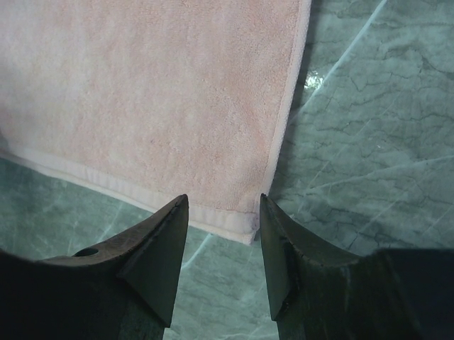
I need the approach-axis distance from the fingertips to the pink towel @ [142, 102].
Still 9.6 cm.
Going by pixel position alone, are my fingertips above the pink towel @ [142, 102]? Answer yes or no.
No.
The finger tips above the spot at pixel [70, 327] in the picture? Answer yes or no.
Yes.
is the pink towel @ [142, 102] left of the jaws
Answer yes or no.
Yes.
